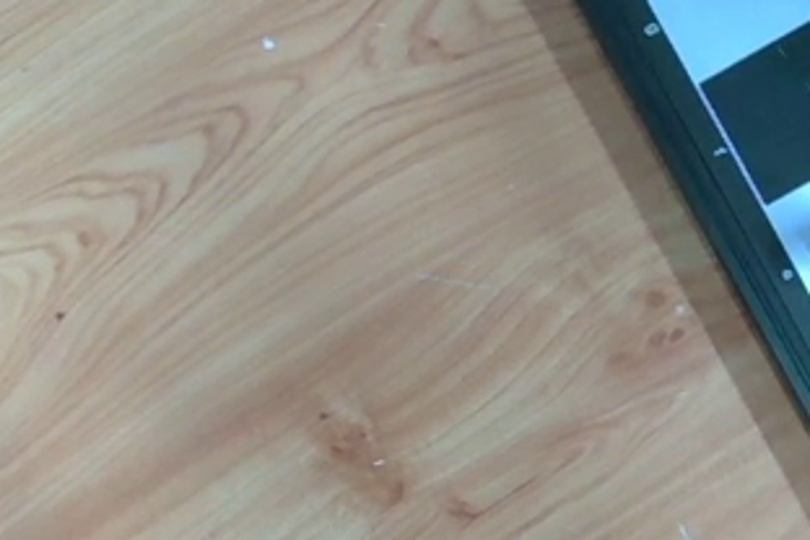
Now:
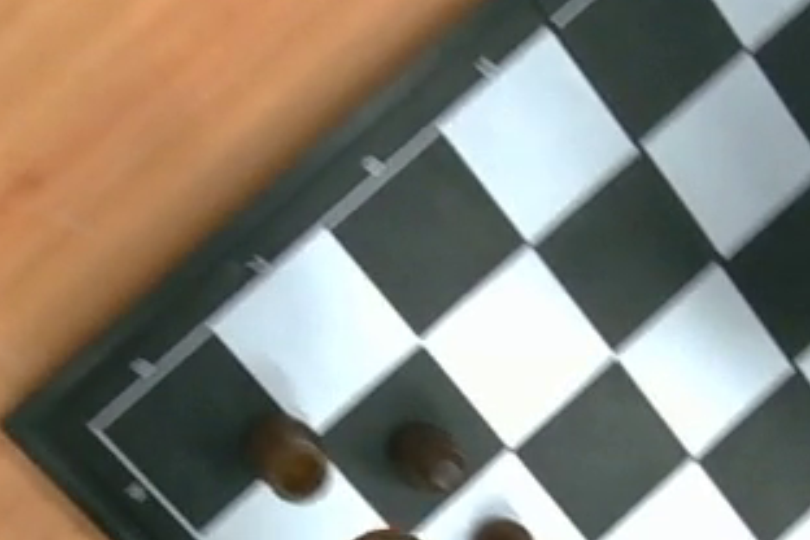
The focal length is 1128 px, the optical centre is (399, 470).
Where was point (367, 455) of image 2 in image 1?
out of view
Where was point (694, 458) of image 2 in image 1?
out of view
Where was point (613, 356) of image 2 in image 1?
out of view
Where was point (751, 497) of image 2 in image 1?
out of view
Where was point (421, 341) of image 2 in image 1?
out of view
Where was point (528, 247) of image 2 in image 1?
out of view
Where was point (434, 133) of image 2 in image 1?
out of view
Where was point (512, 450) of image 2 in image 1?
out of view
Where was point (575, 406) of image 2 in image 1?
out of view
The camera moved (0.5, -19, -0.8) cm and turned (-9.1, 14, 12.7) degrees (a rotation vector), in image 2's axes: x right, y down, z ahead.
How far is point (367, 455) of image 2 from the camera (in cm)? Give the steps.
Same point in image 1: out of view, so can't triangulate
Depth by eye ≈ 27.4 cm
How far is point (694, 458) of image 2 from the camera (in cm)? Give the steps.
Same point in image 1: out of view, so can't triangulate
Depth by eye ≈ 29.2 cm
